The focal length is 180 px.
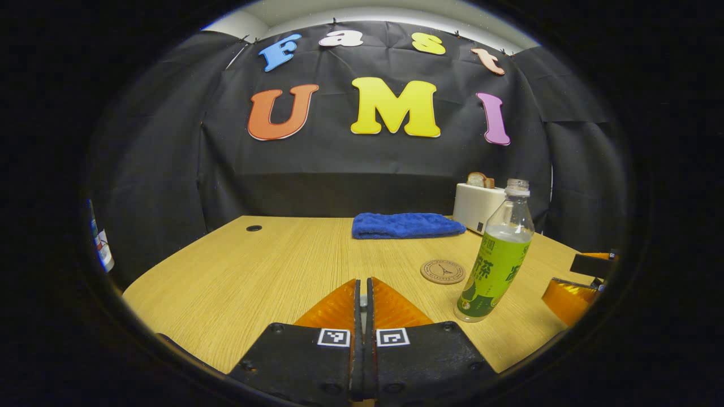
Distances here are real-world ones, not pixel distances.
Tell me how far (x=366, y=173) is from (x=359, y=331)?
1.838ft

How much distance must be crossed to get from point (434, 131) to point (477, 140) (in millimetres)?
194

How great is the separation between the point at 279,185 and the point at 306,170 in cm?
11.7

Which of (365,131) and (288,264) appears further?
(365,131)

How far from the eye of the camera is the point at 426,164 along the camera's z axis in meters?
0.59

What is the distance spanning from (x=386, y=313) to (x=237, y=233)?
51.9 centimetres

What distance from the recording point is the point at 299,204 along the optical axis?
61.6 centimetres

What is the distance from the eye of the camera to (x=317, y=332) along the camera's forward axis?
0.07 meters

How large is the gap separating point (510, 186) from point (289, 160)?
0.62 m

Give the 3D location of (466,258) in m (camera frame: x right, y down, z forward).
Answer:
(0.228, 0.126, 0.330)

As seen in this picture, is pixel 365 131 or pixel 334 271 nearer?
pixel 334 271

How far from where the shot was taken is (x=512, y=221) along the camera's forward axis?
0.13m

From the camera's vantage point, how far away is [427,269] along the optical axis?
29.9cm

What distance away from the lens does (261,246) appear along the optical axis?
0.38m

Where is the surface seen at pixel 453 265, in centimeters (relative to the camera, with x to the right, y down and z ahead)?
(18.0, 13.0, 30.5)

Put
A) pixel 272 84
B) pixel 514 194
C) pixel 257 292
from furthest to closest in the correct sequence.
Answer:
1. pixel 272 84
2. pixel 257 292
3. pixel 514 194

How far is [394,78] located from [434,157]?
399mm

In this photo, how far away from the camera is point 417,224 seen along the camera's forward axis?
0.49 meters

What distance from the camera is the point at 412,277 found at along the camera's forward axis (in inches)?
11.18

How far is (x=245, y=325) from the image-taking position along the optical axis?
14.1 centimetres

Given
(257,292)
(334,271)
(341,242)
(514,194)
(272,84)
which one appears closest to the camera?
(514,194)

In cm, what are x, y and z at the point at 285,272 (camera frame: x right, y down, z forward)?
(-13.6, 13.4, 28.4)

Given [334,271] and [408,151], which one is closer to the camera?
[334,271]
